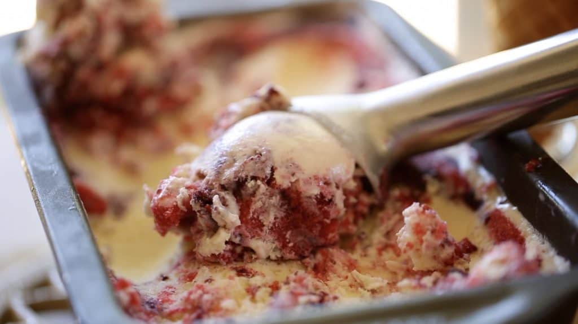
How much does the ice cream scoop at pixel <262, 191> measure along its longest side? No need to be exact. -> Approx. 61 mm.
